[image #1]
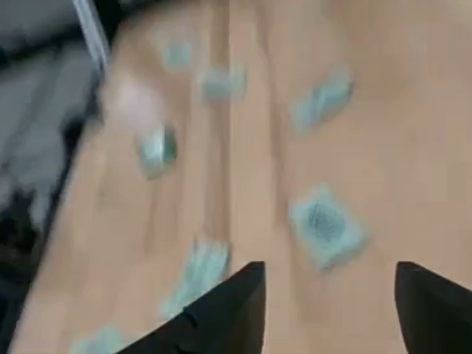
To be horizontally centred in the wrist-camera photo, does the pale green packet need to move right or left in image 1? left
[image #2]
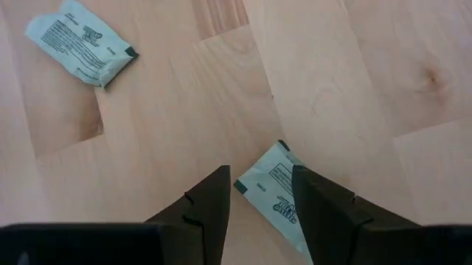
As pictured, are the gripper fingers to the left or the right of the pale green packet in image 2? right
